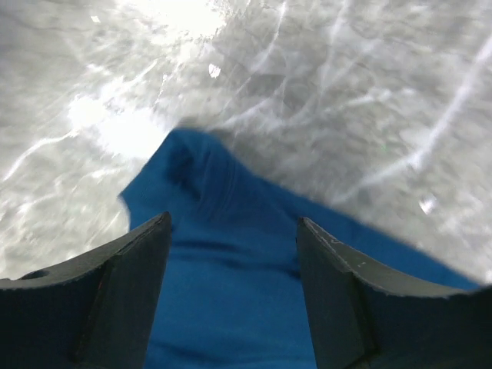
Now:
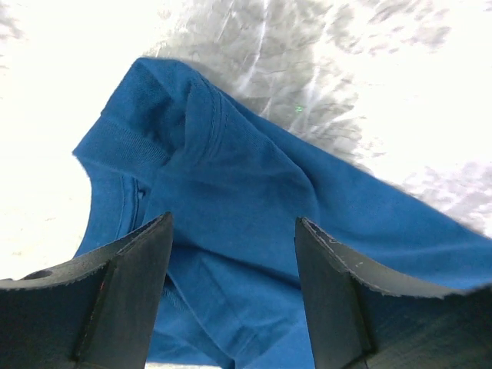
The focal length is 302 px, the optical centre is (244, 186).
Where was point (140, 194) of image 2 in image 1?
moved
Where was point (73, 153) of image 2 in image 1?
moved
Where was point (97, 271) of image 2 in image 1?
on the gripper
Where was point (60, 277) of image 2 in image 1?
on the gripper
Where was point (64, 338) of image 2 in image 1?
on the gripper
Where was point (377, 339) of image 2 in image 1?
on the gripper
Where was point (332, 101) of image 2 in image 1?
[346, 84]
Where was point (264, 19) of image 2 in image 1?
[284, 0]
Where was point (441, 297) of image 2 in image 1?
on the gripper
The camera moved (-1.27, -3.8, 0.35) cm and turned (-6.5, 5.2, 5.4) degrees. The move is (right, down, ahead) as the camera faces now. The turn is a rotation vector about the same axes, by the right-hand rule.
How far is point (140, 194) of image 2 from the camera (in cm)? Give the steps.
Same point in image 1: it moved, so can't triangulate
Depth ≈ 17.7 cm
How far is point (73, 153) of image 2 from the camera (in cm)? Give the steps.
Same point in image 1: it moved, so can't triangulate
Depth ≈ 15.2 cm
